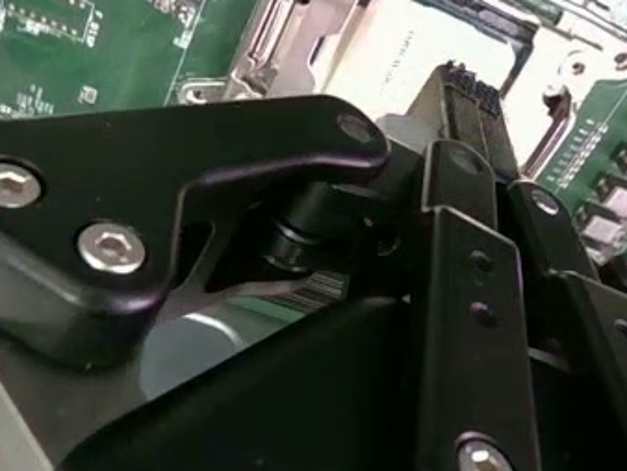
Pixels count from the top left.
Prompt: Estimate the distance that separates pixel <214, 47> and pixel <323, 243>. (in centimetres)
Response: 8.8cm.

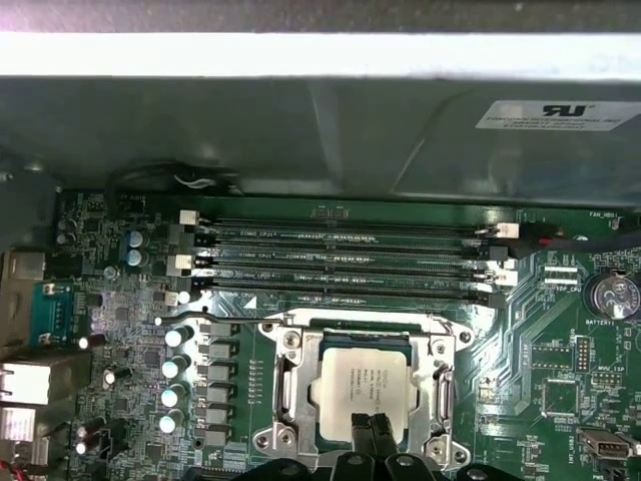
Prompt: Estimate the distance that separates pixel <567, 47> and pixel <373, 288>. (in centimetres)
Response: 15.2cm.

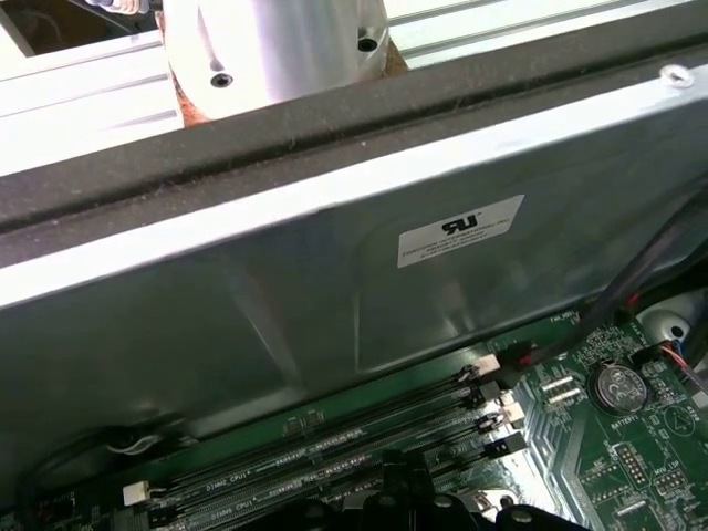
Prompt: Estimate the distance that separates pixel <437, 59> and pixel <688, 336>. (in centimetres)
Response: 23.8cm.

